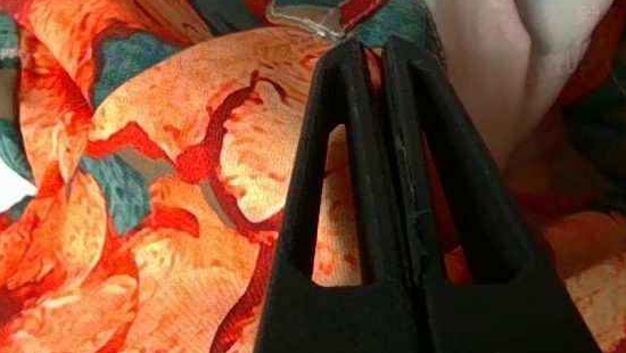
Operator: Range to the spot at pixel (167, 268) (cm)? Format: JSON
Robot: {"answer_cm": 13.1}
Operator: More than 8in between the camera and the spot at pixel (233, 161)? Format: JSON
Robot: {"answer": false}
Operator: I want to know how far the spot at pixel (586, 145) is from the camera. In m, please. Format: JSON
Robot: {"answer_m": 0.249}
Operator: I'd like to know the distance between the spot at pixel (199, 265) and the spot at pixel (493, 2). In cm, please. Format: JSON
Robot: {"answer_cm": 10.3}
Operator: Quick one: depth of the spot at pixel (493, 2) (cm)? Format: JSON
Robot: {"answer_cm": 18.3}
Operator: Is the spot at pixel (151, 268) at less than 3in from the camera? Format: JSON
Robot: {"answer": false}
